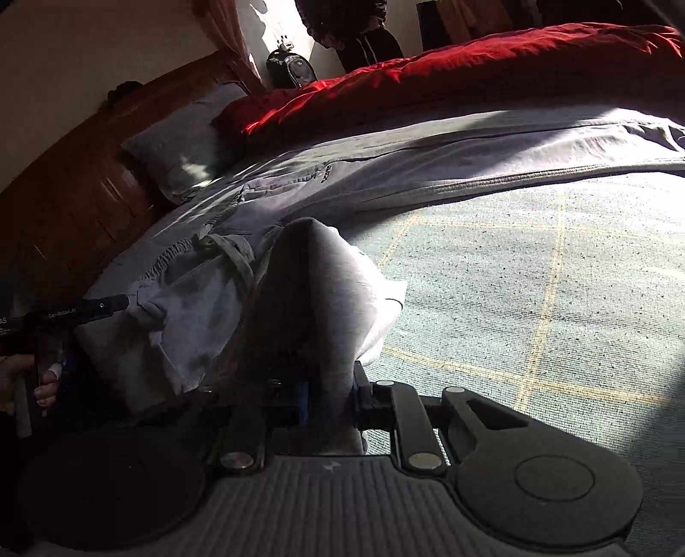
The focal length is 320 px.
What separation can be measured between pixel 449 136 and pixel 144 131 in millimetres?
1127

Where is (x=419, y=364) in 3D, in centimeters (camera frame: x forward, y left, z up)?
(20.4, -5.9, -4.6)

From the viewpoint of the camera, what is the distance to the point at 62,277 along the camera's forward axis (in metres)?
0.853

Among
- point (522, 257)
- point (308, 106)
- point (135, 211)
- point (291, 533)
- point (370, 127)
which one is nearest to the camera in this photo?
point (291, 533)

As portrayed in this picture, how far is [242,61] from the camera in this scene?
1335 mm

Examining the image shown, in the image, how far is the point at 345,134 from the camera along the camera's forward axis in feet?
2.462

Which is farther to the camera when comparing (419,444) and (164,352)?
(164,352)

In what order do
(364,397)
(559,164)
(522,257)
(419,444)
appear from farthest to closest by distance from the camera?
(559,164)
(522,257)
(364,397)
(419,444)

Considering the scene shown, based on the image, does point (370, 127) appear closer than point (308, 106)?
Yes

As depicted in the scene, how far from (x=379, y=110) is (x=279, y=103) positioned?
2.113 ft

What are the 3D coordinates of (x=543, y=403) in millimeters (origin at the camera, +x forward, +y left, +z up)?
(144, -121, -62)

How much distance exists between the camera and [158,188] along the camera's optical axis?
1.095 m

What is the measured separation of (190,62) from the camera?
1.162m

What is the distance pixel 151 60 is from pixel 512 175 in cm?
159.1

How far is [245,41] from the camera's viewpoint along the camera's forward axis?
1296mm

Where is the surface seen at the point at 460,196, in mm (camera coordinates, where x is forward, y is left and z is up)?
(325, -144, 110)

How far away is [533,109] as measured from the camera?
43.5 cm

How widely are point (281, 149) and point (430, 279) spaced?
86.3 centimetres

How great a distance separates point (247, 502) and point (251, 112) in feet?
4.465

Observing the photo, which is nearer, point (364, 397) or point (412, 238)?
point (364, 397)

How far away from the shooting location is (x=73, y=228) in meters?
0.870

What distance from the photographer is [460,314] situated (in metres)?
0.218

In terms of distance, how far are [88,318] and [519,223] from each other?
1.464ft
